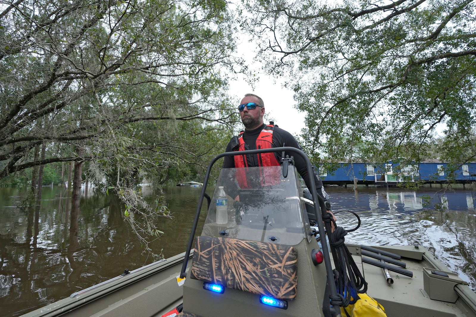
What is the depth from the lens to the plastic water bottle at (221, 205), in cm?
198.6
